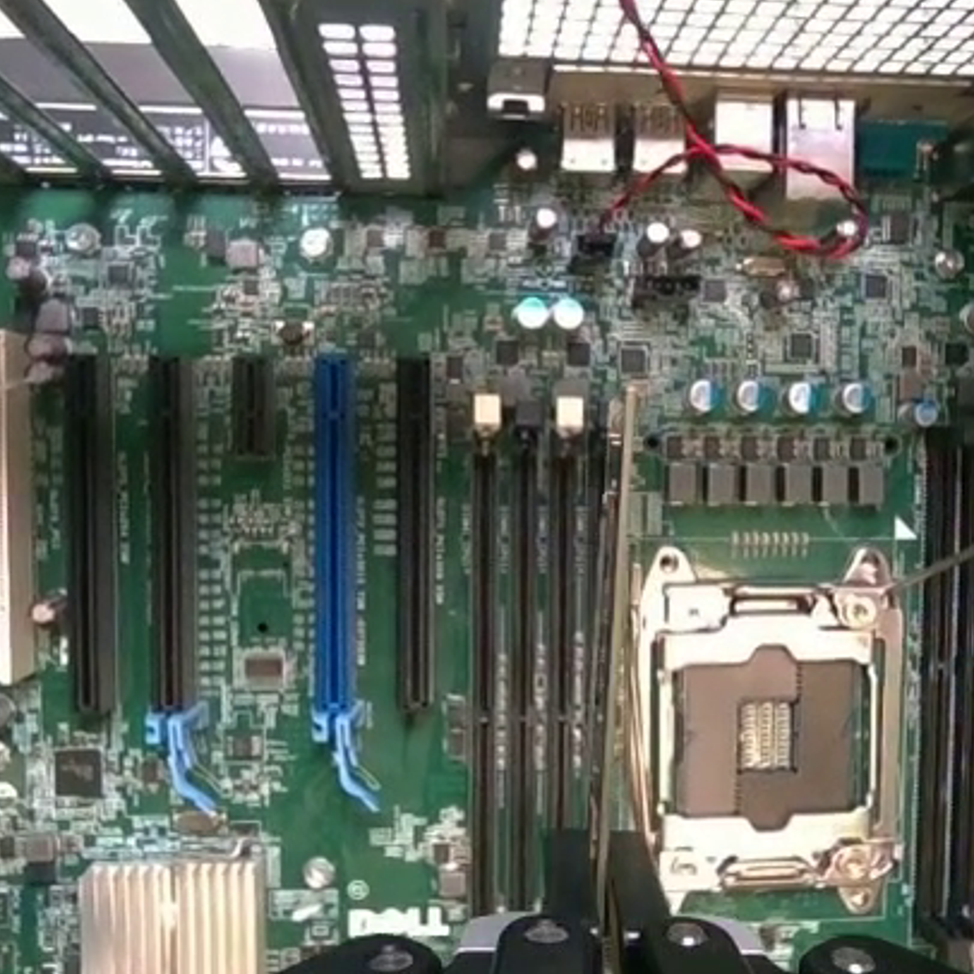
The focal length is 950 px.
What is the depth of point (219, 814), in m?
0.249
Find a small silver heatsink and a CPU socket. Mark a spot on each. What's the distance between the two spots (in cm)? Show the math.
Small silver heatsink: pixel (173, 934), depth ≈ 24.3 cm
CPU socket: pixel (766, 732), depth ≈ 25.9 cm
Difference across the image ≈ 16.5 cm
Depth difference = 25.9 − 24.3 = 1.6 cm
Straight-line distance = √(difference across the image² + depth difference²) = √(16.5² + 1.6²) = 16.6 cm
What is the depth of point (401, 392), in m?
0.242
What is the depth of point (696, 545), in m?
0.257
